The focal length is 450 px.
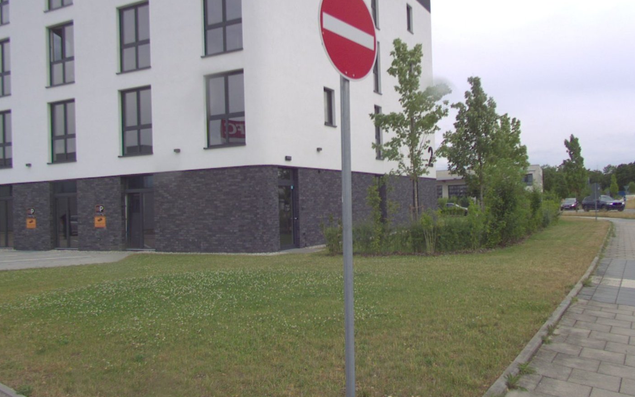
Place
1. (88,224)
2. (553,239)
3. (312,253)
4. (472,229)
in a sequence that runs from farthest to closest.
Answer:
(88,224) → (553,239) → (312,253) → (472,229)

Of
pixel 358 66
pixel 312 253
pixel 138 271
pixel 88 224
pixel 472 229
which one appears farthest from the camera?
pixel 88 224

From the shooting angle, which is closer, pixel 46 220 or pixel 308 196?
pixel 308 196

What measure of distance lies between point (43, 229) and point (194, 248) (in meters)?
8.12

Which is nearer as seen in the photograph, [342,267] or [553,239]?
[342,267]

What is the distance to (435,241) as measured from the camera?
1216cm

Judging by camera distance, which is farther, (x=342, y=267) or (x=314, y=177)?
(x=314, y=177)

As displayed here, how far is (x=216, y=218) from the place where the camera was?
1569cm

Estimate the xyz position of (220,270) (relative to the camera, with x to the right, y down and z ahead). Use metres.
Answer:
(-2.31, 1.66, 10.78)

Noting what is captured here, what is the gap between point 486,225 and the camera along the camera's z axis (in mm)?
12593

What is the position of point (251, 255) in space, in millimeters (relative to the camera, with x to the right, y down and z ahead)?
(-2127, 1818, 14798)

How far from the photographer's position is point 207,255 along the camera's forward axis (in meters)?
15.1

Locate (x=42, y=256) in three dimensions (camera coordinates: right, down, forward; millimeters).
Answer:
(-10646, 2162, 17667)

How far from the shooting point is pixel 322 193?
58.3 ft

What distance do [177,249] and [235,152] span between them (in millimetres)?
4171

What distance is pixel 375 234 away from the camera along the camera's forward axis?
12.6m

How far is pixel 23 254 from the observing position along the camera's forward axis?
734 inches

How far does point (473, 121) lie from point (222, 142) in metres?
10.2

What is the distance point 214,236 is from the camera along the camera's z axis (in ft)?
51.7

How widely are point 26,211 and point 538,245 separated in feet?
67.0

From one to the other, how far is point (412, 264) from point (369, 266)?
0.99 metres

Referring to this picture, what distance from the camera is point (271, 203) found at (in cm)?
1518

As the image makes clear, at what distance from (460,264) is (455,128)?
11.0m
